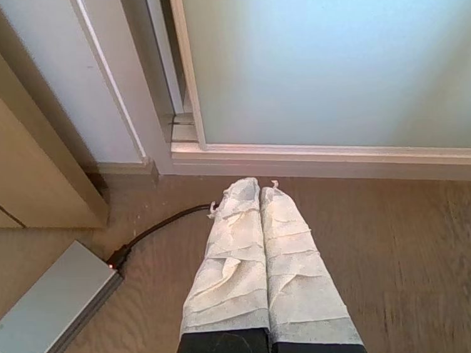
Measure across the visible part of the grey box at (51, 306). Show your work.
Real size ~ 11.1 cm
Edges: (30, 287), (78, 332)
Size in pixels = sqrt((78 - 30)**2 + (332 - 287)**2) = 66 px
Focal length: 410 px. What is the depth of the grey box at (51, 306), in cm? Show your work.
Depth = focal length * real size / size in pixels = 410 * 11.1 / 66 = 69.0 cm
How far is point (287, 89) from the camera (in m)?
0.613
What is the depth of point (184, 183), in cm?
81.6
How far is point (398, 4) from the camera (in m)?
0.473
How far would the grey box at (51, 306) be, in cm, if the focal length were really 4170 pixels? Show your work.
Depth = focal length * real size / size in pixels = 4170 * 11.1 / 66 = 701.3 cm
